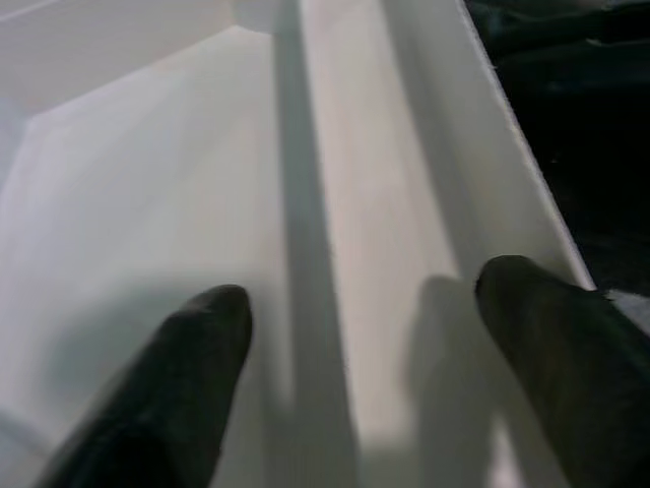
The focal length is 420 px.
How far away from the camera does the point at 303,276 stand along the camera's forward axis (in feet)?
0.42

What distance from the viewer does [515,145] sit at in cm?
11.3

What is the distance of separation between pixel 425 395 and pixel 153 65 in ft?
0.63

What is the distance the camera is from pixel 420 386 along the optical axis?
10.0cm

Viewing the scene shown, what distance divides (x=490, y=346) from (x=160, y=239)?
117 millimetres

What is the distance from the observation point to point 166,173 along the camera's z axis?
0.558 feet

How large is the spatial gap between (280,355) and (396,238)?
4.8 centimetres

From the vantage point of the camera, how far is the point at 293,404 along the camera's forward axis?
107 mm

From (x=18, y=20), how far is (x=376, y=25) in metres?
0.16

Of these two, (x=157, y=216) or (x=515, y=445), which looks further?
(x=157, y=216)

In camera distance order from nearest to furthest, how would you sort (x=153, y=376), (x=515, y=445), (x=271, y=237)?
(x=153, y=376), (x=515, y=445), (x=271, y=237)

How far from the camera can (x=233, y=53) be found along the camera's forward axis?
0.20m

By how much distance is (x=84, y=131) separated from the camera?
0.20 m

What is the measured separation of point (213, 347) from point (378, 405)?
0.05 metres

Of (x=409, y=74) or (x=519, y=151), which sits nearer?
(x=519, y=151)

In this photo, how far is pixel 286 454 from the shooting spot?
0.326 ft

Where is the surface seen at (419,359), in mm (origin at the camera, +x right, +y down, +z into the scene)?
(23, 29, 104)

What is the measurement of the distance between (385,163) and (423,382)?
0.07 metres

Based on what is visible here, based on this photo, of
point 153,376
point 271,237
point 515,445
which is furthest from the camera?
point 271,237

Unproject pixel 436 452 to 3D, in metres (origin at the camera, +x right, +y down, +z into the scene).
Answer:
(0.024, 0.047, 0.092)

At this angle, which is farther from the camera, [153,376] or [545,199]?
[545,199]

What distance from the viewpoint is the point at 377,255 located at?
123 millimetres

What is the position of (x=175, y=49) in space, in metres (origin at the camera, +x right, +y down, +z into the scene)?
(-0.075, -0.095, 0.200)
